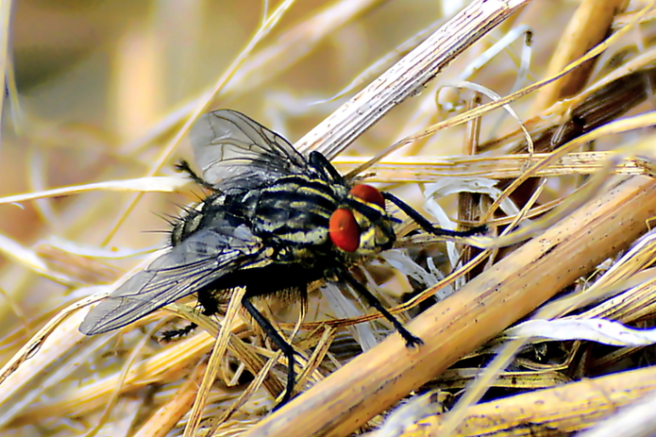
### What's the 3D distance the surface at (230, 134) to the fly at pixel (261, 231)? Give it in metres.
about 0.008 m

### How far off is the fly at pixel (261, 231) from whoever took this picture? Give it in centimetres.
about 3.1 cm

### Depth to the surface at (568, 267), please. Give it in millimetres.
about 28 mm

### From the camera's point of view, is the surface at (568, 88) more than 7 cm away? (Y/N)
N

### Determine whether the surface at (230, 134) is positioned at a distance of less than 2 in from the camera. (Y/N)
Y

